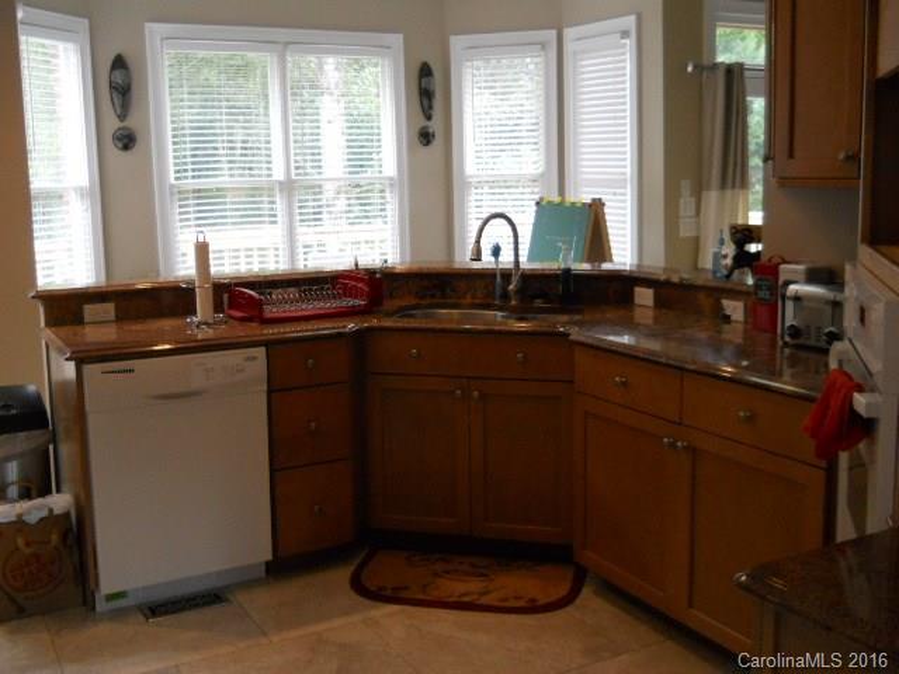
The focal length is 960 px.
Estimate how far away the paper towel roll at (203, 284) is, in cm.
346.6
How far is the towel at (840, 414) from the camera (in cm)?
193.0
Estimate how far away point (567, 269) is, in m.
3.82
